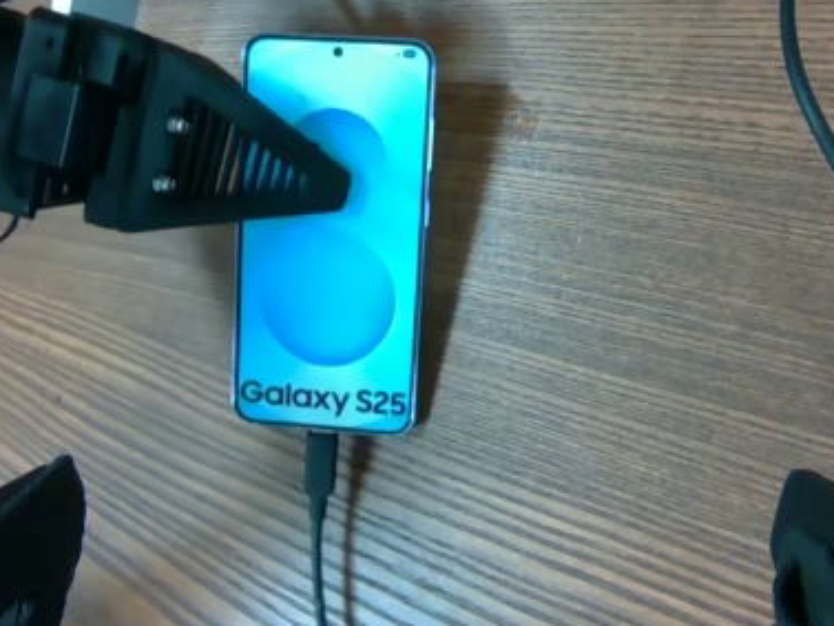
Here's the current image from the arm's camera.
<question>Am I, at my fingertips, closer than 38cm to the charger at (321, 467)? Answer yes or no.</question>
<answer>Yes.</answer>
<question>Exercise: find the lateral displacement from the fingertips to the phone at (328, 319). I need it in centimetres. Roughly is fine. Digits only. Positive means right.</question>
<answer>-4</answer>
<question>Teleop check — nudging the hand 7.8cm forward, would it still be short of the phone at (328, 319)? Answer yes or no.</question>
<answer>Yes.</answer>
